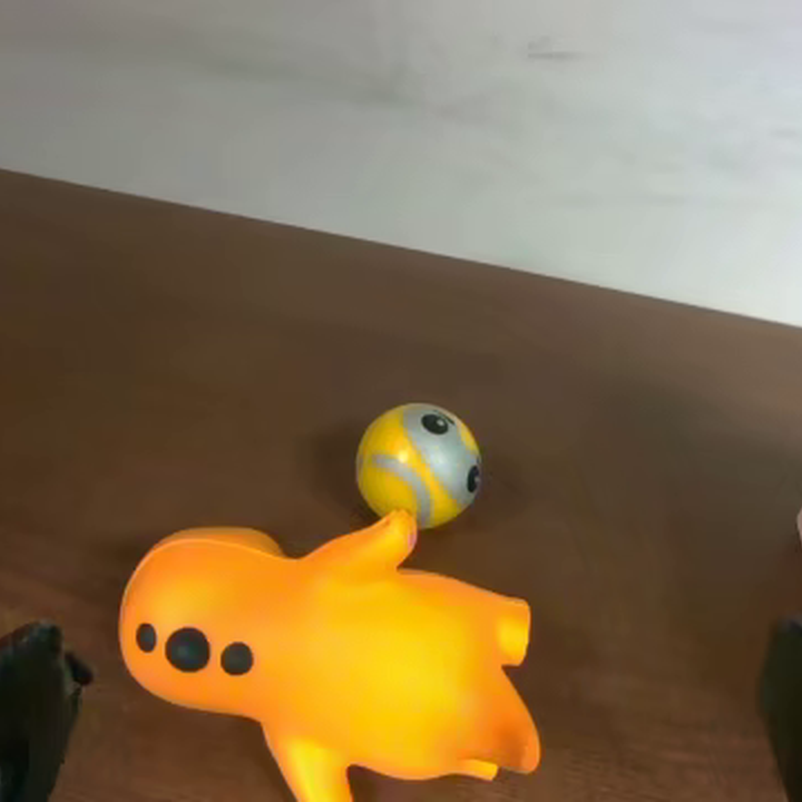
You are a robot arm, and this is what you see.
With respect to the fingers, the orange toy animal is located on the left.
Looking down the gripper's axis, the fingertips are behind the orange toy animal by 8.8 cm.
